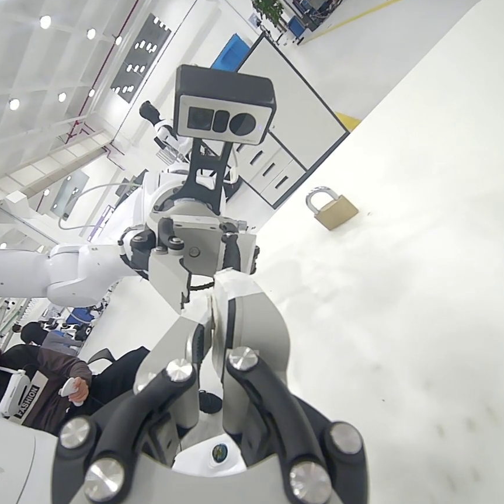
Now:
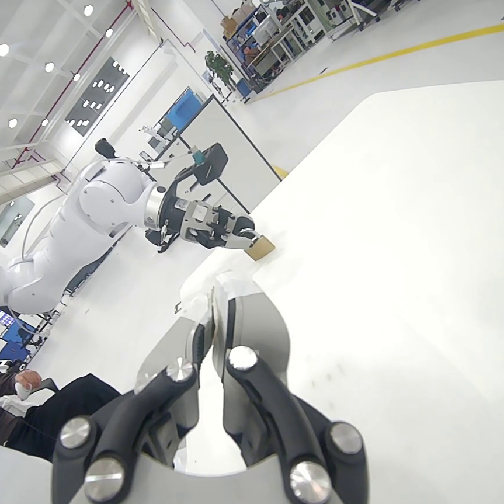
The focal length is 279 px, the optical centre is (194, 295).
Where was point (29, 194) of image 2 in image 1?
[83, 168]
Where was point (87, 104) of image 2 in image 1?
[130, 68]
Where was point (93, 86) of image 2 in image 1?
[135, 48]
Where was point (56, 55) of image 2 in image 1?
[97, 20]
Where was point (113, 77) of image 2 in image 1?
[155, 36]
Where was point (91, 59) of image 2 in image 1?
[132, 19]
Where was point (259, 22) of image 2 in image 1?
out of view
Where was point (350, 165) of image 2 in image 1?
[473, 92]
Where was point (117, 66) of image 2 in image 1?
[158, 23]
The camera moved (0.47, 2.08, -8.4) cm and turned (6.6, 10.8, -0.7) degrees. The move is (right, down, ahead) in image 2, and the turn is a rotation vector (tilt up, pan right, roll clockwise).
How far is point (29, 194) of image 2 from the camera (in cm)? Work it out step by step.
Same point in image 1: (83, 168)
Lens distortion: too large to triangulate
Estimated depth ≈ 569.5 cm
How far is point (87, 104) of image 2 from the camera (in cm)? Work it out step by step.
Same point in image 1: (130, 68)
Lens distortion: too large to triangulate
Estimated depth ≈ 560.1 cm
